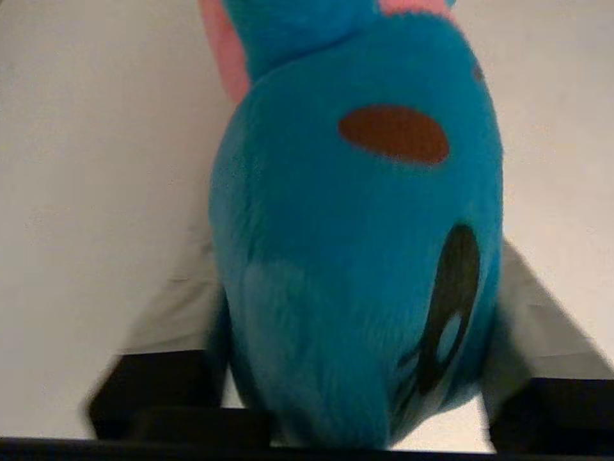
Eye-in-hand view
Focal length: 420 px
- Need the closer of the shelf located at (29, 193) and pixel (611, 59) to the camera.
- the shelf located at (29, 193)
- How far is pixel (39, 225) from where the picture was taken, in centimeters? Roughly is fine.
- 16 centimeters
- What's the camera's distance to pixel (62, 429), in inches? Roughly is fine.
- 6 inches
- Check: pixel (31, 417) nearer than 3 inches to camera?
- nope
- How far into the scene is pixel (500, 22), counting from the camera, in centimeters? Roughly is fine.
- 25 centimeters
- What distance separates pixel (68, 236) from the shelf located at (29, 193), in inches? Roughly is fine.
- 1 inch
